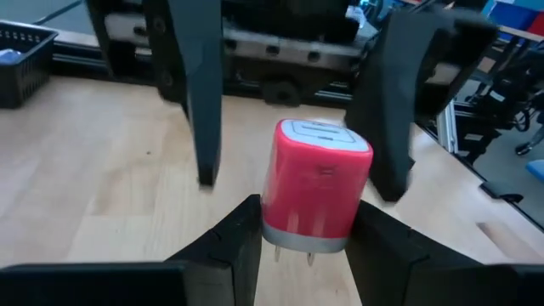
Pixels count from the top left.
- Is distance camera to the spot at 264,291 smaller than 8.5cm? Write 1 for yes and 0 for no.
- 0
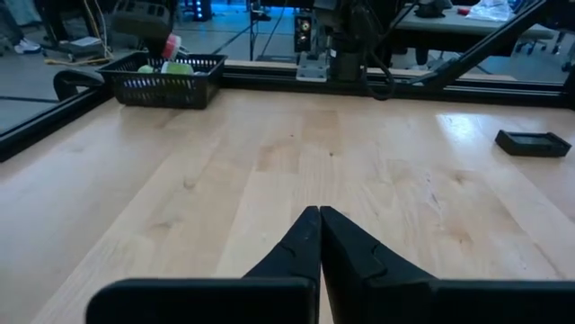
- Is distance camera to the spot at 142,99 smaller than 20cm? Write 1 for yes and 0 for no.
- 0
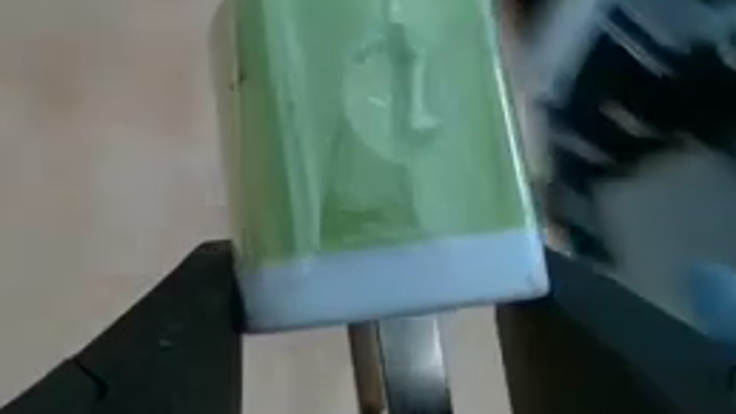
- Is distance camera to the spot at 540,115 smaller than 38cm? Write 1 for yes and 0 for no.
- 0
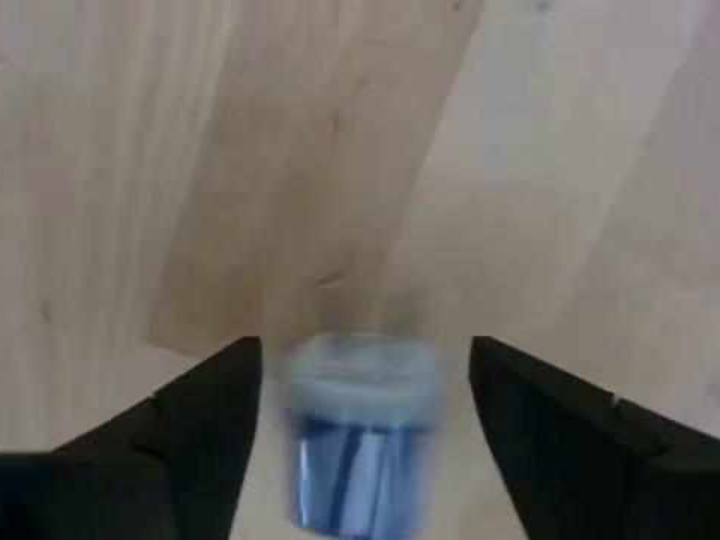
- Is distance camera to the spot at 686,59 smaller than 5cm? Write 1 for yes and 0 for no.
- 0
